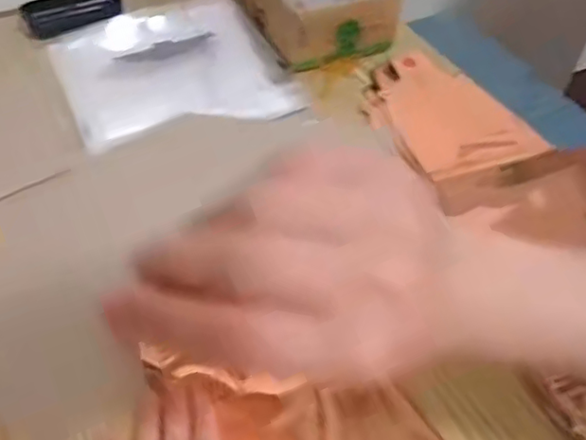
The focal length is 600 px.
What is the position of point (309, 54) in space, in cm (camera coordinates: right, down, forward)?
(1.6, -17.3, 61.0)

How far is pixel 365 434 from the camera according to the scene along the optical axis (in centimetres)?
38.3

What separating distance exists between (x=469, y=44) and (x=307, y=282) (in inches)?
59.53

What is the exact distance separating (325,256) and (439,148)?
42.9 centimetres

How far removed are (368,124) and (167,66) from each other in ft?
0.709

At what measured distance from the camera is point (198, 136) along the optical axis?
439mm

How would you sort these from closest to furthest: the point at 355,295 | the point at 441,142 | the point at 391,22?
the point at 355,295
the point at 441,142
the point at 391,22

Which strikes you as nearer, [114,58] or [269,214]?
[269,214]

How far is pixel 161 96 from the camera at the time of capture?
58.1 cm

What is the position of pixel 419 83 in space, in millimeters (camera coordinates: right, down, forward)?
(129, -140, 606)

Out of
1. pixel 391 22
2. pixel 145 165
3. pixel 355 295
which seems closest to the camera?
pixel 355 295

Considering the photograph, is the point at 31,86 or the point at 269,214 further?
the point at 31,86

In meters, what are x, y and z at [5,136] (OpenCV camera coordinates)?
(-0.271, -0.079, 0.542)

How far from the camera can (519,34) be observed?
139.2 centimetres

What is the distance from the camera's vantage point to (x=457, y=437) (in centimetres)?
39.1

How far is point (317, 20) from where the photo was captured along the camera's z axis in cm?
58.9

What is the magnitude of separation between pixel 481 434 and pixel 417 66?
0.373 meters

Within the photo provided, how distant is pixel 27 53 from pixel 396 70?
1.304 ft

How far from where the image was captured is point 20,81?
59.4cm

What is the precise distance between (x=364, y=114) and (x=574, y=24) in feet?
2.936

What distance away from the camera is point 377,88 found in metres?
0.607

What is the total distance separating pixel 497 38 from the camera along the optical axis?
144.6cm

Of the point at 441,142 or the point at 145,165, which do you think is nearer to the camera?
the point at 145,165
